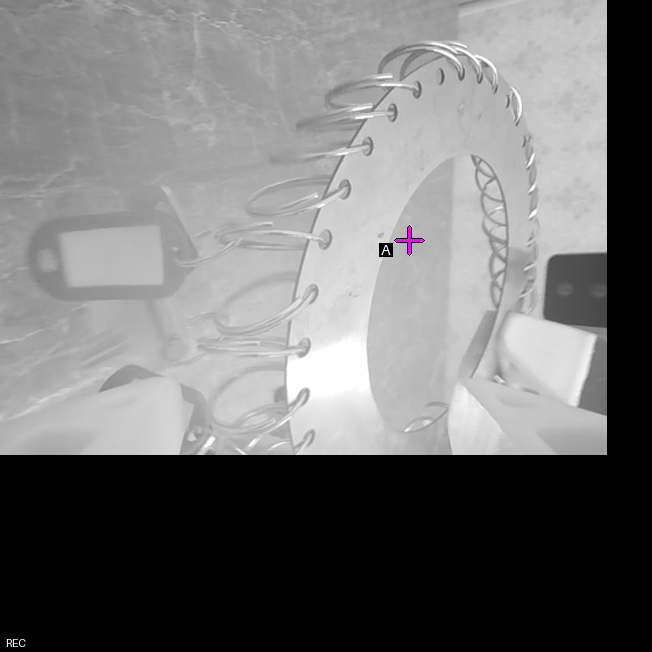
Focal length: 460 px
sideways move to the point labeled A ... right 10.6 cm
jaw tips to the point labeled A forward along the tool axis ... 39.9 cm
